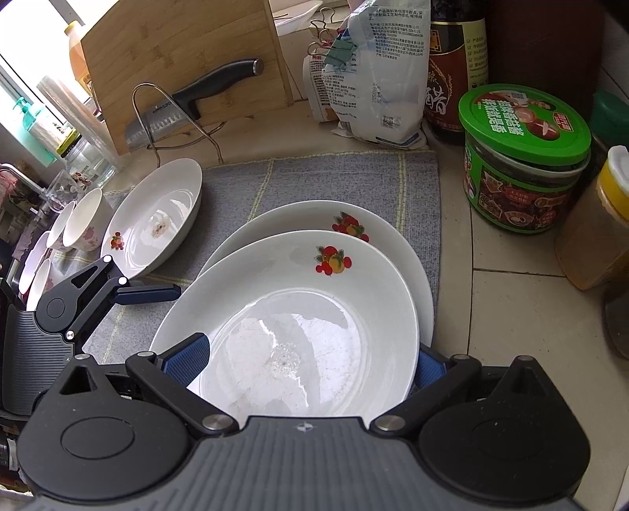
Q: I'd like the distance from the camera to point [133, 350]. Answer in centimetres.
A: 26.0 centimetres
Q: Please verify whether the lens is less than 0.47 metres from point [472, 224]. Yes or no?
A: Yes
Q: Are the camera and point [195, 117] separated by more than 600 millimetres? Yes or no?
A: No
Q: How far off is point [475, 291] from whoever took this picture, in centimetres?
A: 17.4 centimetres
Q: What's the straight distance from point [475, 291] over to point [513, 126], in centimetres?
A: 11.3 centimetres
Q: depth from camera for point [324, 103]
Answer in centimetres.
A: 29.0 centimetres
